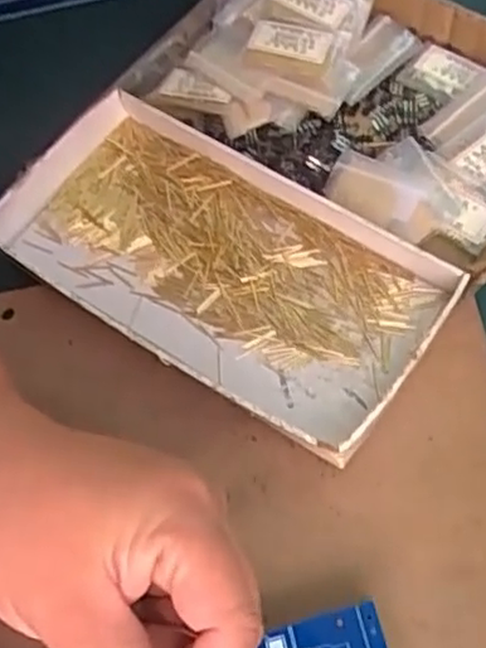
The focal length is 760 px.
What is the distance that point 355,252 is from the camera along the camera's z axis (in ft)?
1.079

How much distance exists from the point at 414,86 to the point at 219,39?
9.6 centimetres

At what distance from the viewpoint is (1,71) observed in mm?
509

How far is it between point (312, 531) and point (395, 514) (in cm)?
3.2

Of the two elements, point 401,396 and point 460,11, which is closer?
point 401,396

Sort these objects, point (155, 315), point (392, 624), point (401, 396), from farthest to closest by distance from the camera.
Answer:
point (155, 315) → point (401, 396) → point (392, 624)

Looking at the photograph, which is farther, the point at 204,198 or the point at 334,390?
the point at 204,198

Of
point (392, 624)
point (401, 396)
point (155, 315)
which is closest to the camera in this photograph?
point (392, 624)

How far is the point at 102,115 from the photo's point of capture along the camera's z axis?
37.4 centimetres

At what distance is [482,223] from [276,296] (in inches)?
3.62

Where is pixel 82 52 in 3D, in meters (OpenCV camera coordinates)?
(-0.090, -0.155, 0.468)

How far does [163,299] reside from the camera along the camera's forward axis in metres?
0.334

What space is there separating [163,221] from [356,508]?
155 millimetres

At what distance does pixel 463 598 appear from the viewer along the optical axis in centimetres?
26.2

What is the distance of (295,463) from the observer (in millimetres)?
297

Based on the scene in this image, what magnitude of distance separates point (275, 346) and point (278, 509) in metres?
0.066

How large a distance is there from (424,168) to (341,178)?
1.43 inches

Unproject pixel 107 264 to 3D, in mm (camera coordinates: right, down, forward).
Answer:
(-57, -25, 346)

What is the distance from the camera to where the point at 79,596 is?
0.208m

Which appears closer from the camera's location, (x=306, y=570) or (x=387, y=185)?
(x=306, y=570)

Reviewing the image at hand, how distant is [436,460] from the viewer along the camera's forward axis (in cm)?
28.6

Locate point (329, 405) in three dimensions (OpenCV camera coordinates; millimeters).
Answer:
(35, 33, 299)

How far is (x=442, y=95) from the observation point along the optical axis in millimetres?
352
